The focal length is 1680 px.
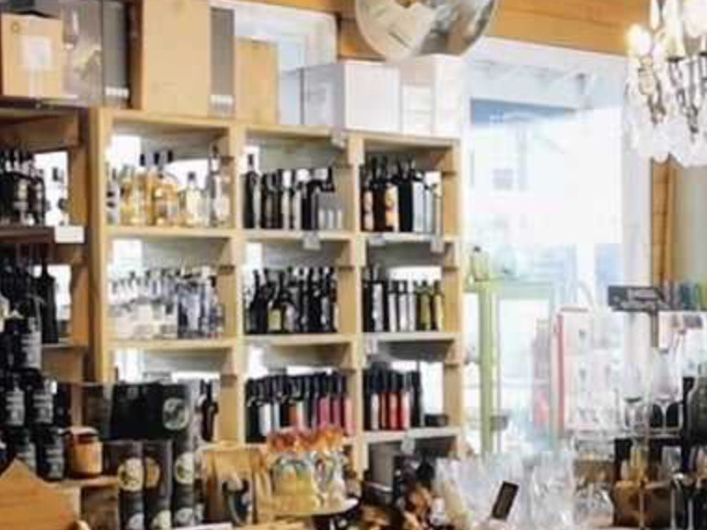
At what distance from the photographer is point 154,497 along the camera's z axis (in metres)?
3.31

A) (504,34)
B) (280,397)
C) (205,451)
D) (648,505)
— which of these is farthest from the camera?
(504,34)

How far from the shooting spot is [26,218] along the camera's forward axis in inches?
184

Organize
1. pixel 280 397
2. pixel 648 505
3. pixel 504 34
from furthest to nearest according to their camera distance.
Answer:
1. pixel 504 34
2. pixel 280 397
3. pixel 648 505

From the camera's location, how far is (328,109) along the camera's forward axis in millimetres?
5624

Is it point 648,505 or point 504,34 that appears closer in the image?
point 648,505

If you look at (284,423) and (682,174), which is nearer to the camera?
(284,423)

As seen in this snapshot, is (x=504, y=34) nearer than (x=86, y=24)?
No

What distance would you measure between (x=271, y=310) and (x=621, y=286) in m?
1.67

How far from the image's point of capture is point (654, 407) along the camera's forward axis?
14.8 ft

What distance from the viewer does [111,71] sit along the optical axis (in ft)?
16.1

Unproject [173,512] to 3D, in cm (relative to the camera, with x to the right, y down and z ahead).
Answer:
(-36, 50, 334)

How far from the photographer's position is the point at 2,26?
4468mm

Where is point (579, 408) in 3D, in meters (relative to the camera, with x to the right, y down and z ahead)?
(0.75, 0.48, 5.67)

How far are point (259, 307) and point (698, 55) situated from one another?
1.57 metres

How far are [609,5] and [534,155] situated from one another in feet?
2.36

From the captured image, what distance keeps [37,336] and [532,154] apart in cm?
317

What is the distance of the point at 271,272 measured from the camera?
5.55 meters

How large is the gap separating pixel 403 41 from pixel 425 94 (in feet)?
0.68

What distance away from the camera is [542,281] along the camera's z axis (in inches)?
275

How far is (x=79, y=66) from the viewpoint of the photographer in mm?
4803

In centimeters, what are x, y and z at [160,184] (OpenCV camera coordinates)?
(-58, -24, 505)

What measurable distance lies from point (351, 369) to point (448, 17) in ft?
4.21
